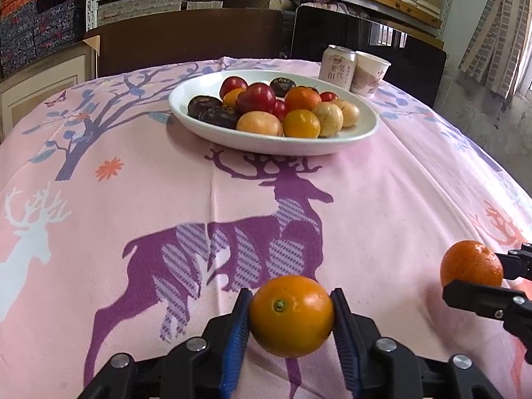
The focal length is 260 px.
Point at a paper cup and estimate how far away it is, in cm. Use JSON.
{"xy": [370, 72], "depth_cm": 40.9}
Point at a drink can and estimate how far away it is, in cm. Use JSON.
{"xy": [337, 70], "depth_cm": 40.3}
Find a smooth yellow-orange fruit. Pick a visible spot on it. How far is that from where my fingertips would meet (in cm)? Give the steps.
Where the fingertips would meet: at (290, 300), depth ≈ 13.1 cm
Smooth yellow-orange fruit: at (290, 309), depth ≈ 9.6 cm
Forward = object depth - fingertip depth = 9.6 - 13.1 = -3.5 cm
Right of the fingertips ≈ 0.0 cm
Down from the fingertips ≈ -0.6 cm
Total distance = sqrt(forward^2 + right^2 + down^2) = sqrt((-3.5)^2 + 0.0^2 + (-0.6)^2) = 3.6 cm
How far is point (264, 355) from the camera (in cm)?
12.6
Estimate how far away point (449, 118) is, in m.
1.337
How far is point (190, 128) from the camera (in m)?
0.216
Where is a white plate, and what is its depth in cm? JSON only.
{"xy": [206, 85], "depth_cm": 31.5}
